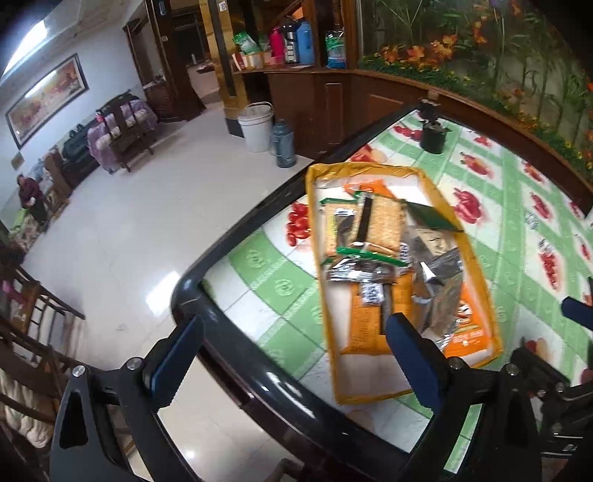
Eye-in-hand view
How far back from the lens is the spot at pixel (220, 437)?
A) 328.7 centimetres
B) 151.6 centimetres
C) 712.6 centimetres
D) 69.9 centimetres
D) 69.9 centimetres
Guess how far the floor seen at (148, 223) is from the lens.
A) 85.5 centimetres
B) 155.7 centimetres
B) 155.7 centimetres
Of the spot at pixel (320, 190) and the spot at pixel (149, 277), which sits deeper in the scene?
A) the spot at pixel (320, 190)
B) the spot at pixel (149, 277)
B) the spot at pixel (149, 277)
I'm wondering how far the spot at pixel (314, 114) is from the floor seen at (148, 223).
A) 80.8 centimetres
B) 281.9 centimetres
C) 151.0 centimetres
D) 526.6 centimetres
C) 151.0 centimetres
